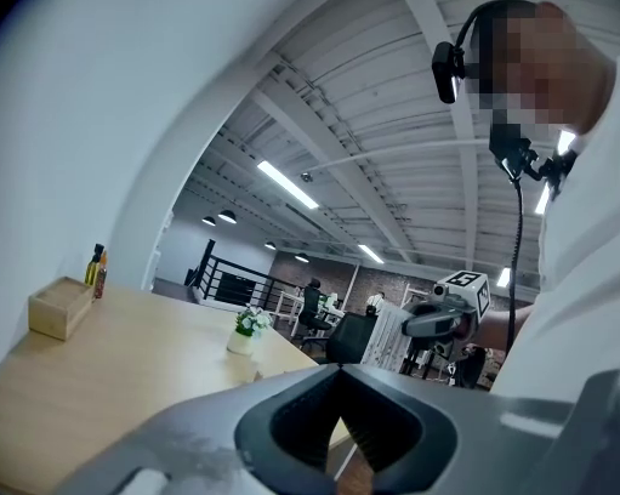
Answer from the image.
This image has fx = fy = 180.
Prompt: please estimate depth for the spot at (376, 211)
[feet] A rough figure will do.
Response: 10

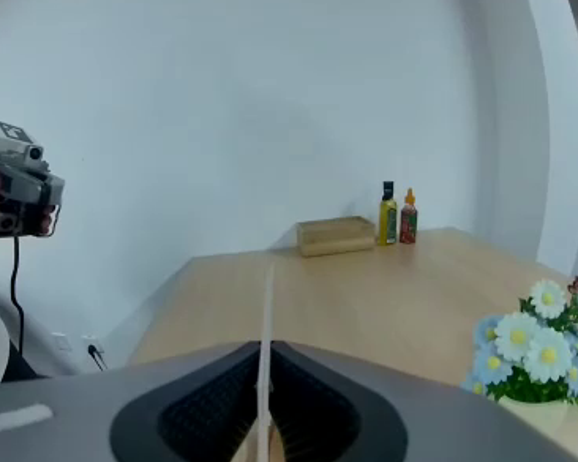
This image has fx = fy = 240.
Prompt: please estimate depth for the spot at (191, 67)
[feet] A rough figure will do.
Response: 2

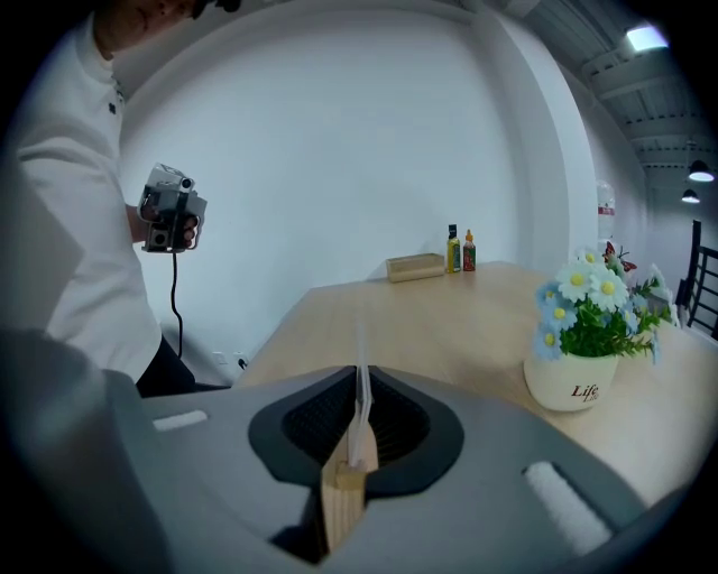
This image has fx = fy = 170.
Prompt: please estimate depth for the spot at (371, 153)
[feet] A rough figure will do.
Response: 2

